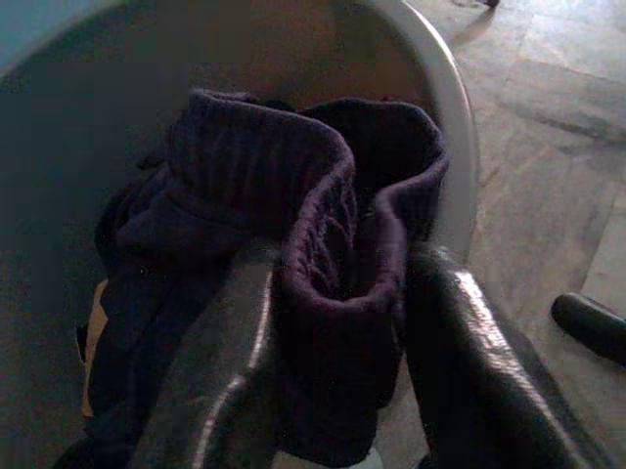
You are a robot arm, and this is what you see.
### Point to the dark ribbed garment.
(333, 254)

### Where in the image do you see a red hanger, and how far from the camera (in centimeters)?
I can't answer that: there isn't a red hanger in the photo.

